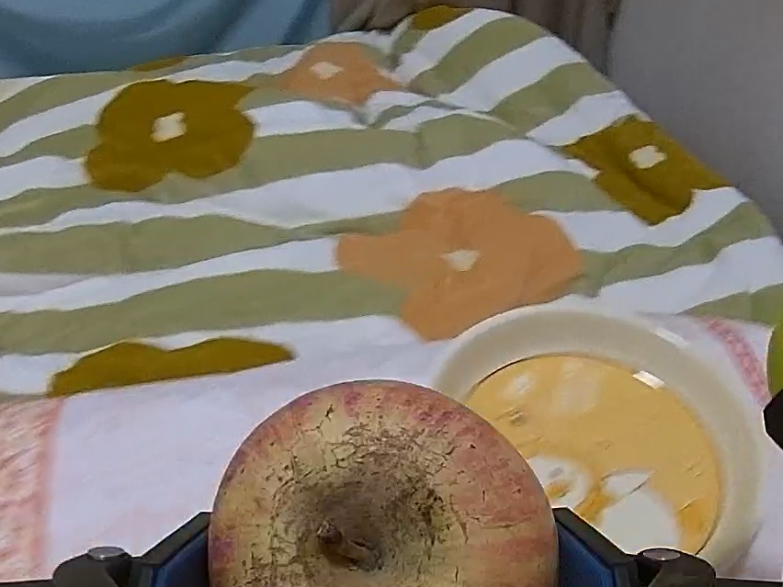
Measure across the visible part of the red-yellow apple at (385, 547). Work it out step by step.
Actual size ≈ 6.4 cm
Edge pixels: (209, 547), (556, 547)
Size in the image = 556 - 209 = 347 px
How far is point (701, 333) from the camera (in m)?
0.452
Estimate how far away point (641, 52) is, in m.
1.277
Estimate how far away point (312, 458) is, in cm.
12.0
